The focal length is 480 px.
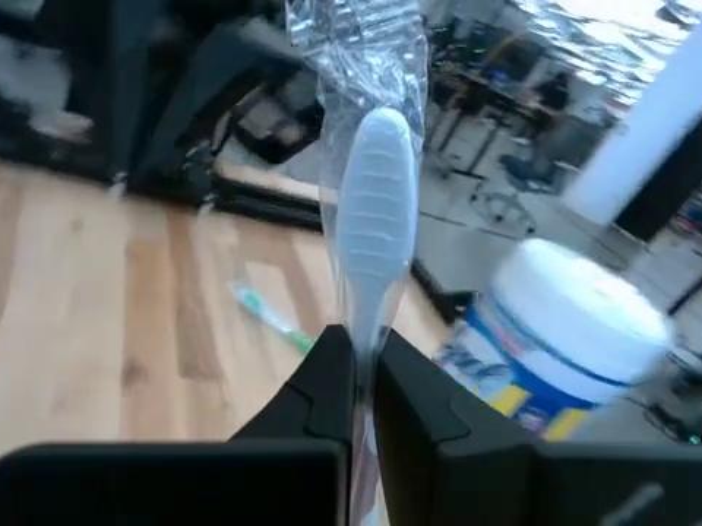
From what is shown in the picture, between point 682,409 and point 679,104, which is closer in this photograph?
point 682,409

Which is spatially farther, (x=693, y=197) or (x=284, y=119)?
(x=693, y=197)

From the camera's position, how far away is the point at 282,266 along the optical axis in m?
0.577

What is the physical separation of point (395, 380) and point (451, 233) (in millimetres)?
3823

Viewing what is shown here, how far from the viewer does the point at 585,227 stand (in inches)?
217.67

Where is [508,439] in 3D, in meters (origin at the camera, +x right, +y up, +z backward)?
(0.019, -0.022, -0.061)

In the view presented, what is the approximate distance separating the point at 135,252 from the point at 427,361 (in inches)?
17.77

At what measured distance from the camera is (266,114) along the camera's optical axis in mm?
241

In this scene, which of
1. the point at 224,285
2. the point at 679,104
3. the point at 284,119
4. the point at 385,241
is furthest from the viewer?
the point at 679,104

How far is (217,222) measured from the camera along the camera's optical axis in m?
0.591

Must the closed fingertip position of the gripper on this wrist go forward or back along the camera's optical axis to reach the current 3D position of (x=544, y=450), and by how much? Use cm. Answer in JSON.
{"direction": "back", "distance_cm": 7.1}

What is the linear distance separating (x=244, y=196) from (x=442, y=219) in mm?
3479

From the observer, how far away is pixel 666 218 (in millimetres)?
5267

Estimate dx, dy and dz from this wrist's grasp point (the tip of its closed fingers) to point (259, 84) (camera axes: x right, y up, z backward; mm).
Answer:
(-46, 104, -114)

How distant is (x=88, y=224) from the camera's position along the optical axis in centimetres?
47.3

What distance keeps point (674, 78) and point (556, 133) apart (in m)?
1.217

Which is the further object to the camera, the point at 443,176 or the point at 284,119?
the point at 443,176

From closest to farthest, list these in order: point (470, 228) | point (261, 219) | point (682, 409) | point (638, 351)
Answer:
point (638, 351) → point (261, 219) → point (682, 409) → point (470, 228)

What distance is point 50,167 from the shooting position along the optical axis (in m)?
0.513

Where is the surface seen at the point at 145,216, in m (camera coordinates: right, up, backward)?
(-0.237, 0.053, -0.531)

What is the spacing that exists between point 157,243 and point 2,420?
0.252 m

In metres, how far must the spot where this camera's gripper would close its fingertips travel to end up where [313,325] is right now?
0.404

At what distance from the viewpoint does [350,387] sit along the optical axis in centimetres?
7.6

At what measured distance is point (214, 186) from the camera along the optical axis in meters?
0.619

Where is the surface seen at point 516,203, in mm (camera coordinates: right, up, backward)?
(1738, 625, -5168)

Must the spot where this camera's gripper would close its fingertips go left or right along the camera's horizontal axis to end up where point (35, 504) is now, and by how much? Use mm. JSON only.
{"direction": "left", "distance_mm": 26}

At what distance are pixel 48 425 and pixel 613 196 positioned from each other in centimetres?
599.4
